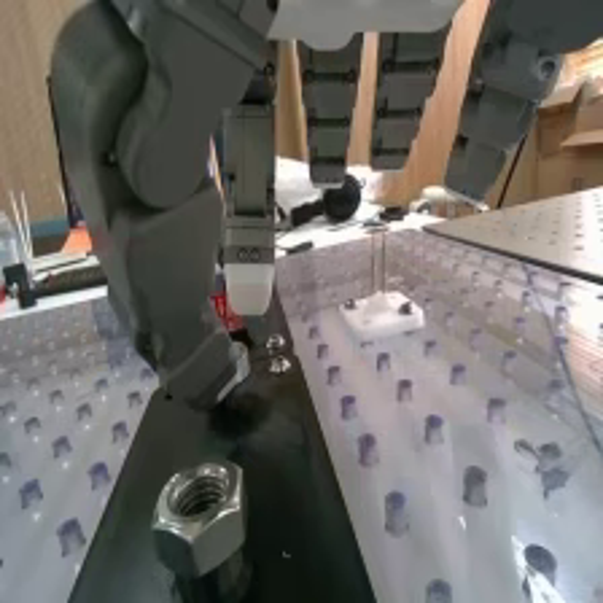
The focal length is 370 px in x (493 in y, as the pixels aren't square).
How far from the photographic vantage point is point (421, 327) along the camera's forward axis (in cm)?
19.8

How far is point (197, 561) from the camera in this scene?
72 millimetres

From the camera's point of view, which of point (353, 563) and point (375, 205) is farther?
point (375, 205)

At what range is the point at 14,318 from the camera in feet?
1.21

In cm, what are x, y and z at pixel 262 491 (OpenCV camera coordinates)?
(-1.2, 4.1, 10.5)

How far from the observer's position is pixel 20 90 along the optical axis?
2.31 meters

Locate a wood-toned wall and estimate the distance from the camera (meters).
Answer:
(28, 100), 2.319 meters

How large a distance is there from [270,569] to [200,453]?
0.05 metres

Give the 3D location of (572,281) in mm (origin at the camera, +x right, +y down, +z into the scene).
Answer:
(160, -9, 220)

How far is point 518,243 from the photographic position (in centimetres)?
31.4

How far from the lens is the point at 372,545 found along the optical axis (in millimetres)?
94

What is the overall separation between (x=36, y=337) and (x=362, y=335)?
0.27m

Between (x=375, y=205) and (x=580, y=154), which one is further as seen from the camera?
(x=580, y=154)

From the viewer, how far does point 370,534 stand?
97 millimetres

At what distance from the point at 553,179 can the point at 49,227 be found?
3.54 m

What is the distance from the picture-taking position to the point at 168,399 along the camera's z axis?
0.16 metres

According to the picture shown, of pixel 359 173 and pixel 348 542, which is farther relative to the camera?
pixel 359 173

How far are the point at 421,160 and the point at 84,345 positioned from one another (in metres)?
2.69
